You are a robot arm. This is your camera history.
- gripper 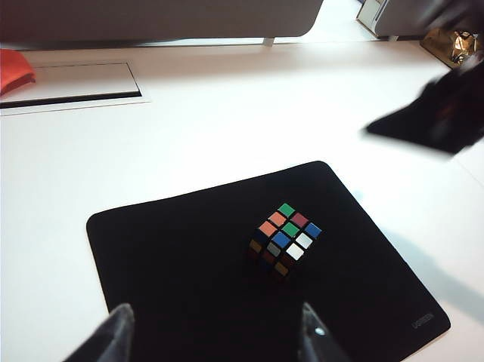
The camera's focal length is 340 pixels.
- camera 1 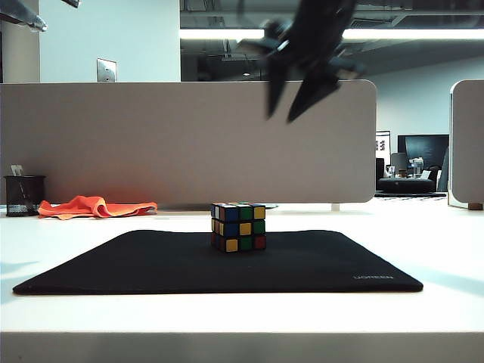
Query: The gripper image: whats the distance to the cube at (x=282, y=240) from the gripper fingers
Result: 284 mm.
